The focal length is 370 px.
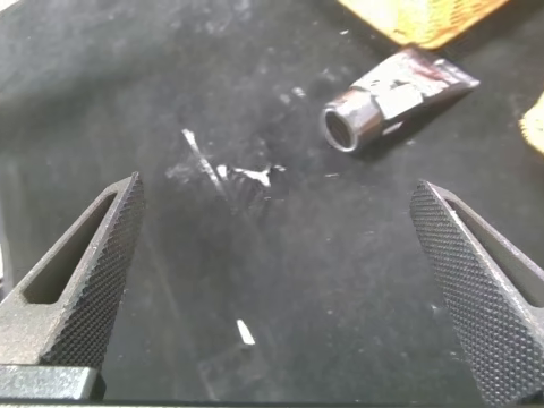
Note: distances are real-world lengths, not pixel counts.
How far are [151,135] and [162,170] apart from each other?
51 millimetres

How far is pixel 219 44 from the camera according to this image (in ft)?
1.432

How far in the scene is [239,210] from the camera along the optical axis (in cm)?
32.9

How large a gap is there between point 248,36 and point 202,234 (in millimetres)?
249

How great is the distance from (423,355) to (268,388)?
0.108 meters

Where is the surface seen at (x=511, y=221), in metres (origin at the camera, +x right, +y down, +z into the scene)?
(0.173, 0.013, 0.275)

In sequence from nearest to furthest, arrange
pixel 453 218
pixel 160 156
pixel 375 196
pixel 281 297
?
1. pixel 453 218
2. pixel 281 297
3. pixel 375 196
4. pixel 160 156

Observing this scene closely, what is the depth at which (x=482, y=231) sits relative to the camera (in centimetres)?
11.2

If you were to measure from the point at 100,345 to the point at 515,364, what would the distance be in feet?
0.332

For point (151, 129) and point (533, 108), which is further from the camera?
point (151, 129)

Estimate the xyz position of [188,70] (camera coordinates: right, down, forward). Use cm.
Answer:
(-9.8, -15.6, 42.7)

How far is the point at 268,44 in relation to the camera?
0.418 meters

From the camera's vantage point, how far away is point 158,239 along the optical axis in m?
0.333

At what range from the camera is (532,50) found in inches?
13.16

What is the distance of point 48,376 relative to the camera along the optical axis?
0.217ft

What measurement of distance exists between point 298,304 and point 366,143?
0.141 metres

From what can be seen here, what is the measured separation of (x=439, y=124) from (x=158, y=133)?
274 mm

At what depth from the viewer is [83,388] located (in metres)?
0.066

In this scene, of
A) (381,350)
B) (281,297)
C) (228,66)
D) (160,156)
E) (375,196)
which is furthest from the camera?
(228,66)

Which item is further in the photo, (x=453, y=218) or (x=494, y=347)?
(x=453, y=218)

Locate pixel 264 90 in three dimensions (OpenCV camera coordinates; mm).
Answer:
(-9, -120, 388)

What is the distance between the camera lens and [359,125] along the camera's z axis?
0.972ft

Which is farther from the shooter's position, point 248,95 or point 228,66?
point 228,66
